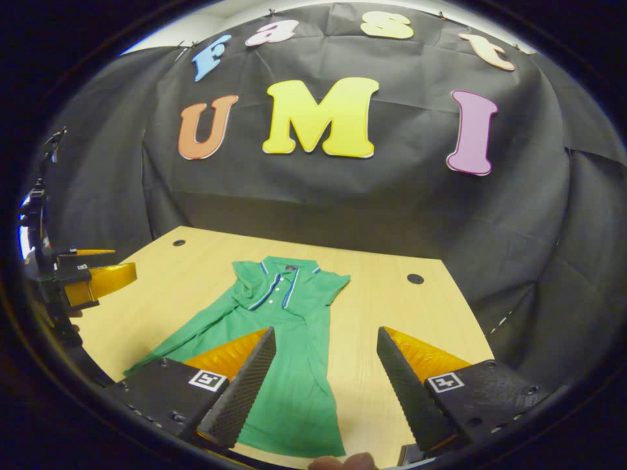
Out of the green shirt near (285,365) and the wooden table near (367,313), the one further from the camera is the wooden table.
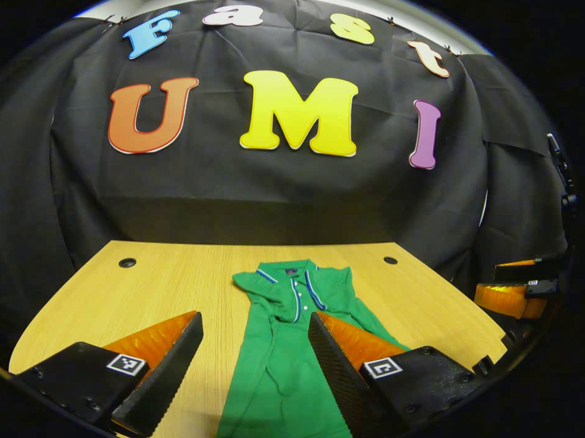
Out of the point at (393,198) and the collar near (294,272), the one further from the camera is the point at (393,198).
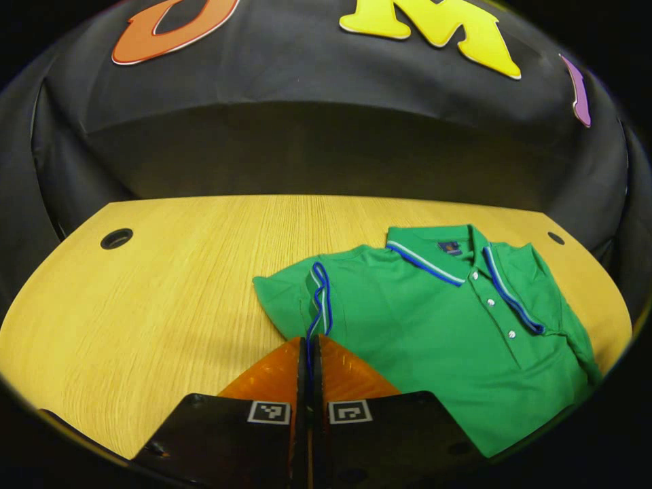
Out of the point at (311,126) and the wooden table near (152,305), the one further from the camera is the point at (311,126).
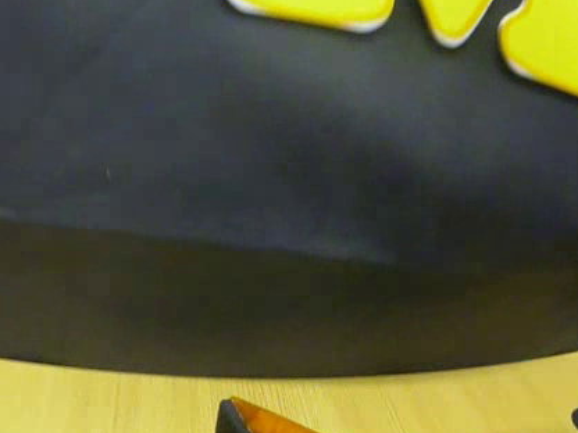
Out of the point at (327,42) and the wooden table near (91,426), the one further from the camera is the wooden table near (91,426).
